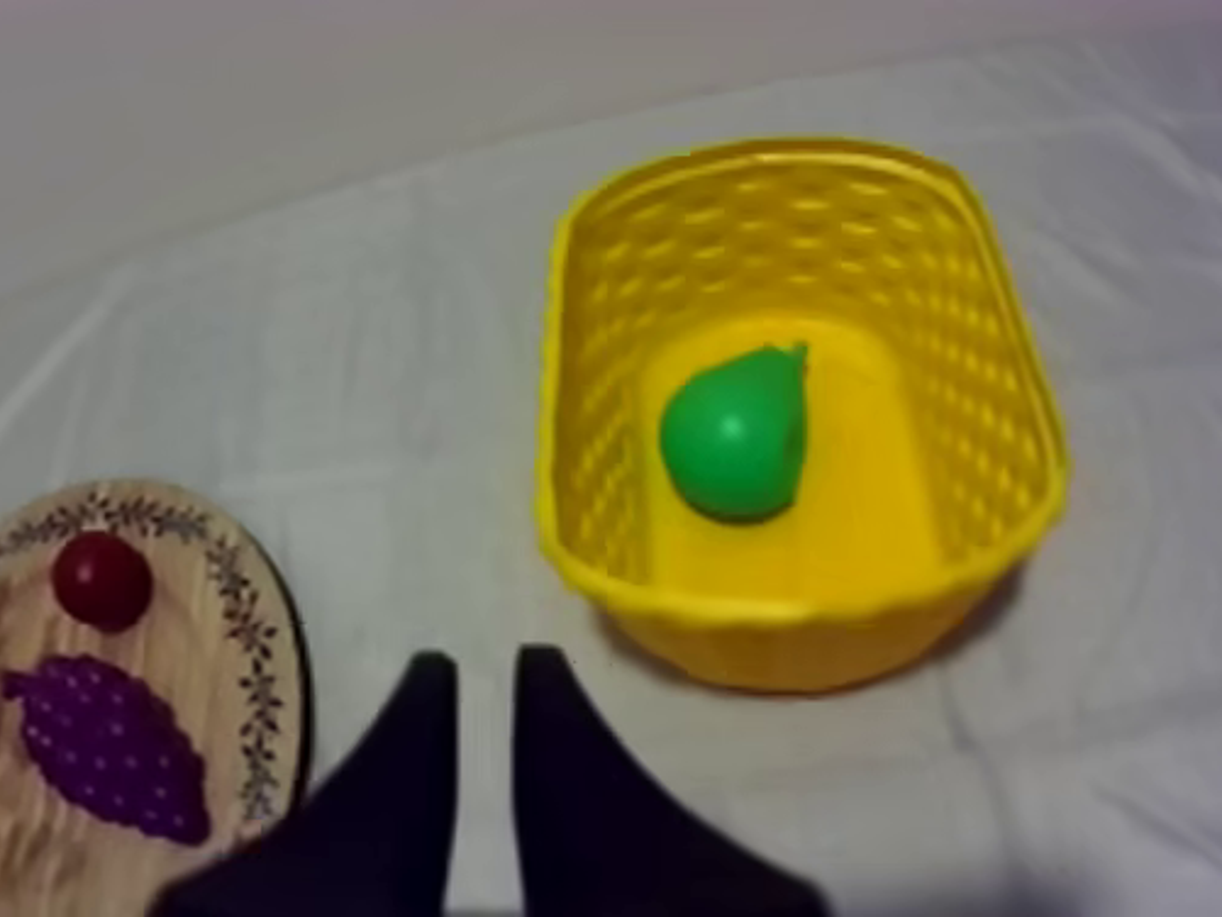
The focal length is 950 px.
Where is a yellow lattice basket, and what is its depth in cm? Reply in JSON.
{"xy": [608, 276], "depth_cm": 41.8}
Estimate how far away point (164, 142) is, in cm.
58.7
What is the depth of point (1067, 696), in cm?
33.3
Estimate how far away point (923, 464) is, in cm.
40.3
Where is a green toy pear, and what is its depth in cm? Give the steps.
Position in the image: (735, 435)
Edge pixels: (732, 359), (732, 523)
Size in the image = 523 - 359 = 164 px
Real size ~ 7.0 cm
Distance from the camera = focal length * real size / size in the image = 950 * 7.0 / 164 = 40.5 cm
